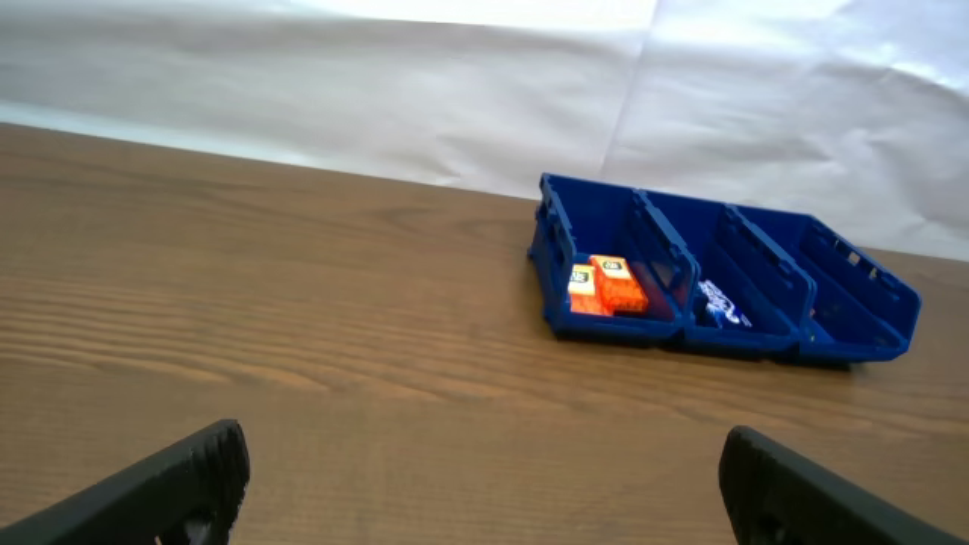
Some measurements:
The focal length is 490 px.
How far does the hand need to go straight ahead to be even with the blue packet? A rough figure will do. 296 millimetres
Is the blue packet left or right of the gripper, and by how much? A rough figure will do. Right by 193 millimetres
The distance from the gripper fingertips to the orange box at pixel 616,286 is what? A rough figure will do. 331 millimetres
